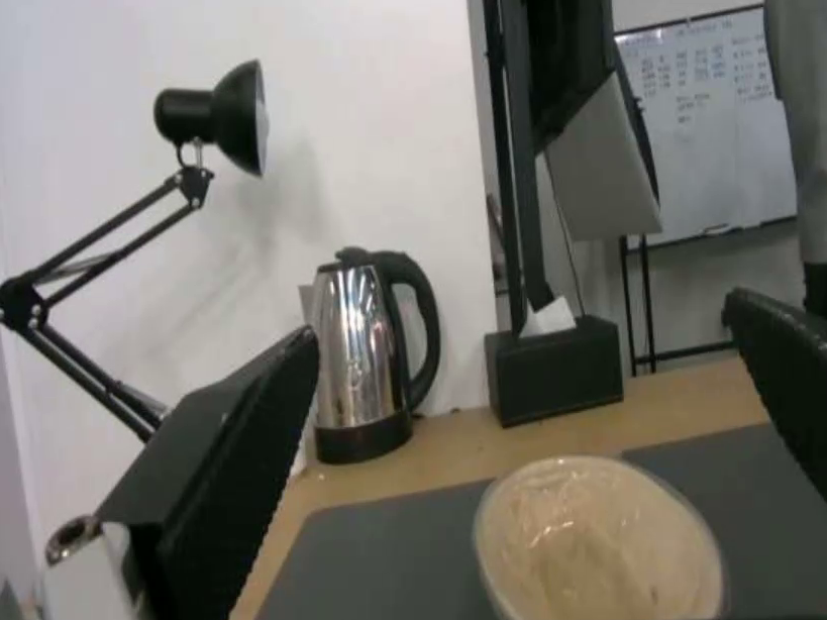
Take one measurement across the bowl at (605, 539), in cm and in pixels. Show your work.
True size ~ 15.1 cm
Edge pixels: (474, 548), (712, 533)
Size in pixels = sqrt((712 - 474)**2 + (548 - 533)**2) = 238 px
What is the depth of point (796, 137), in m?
1.245
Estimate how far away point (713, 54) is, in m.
2.589
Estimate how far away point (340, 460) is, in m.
0.707
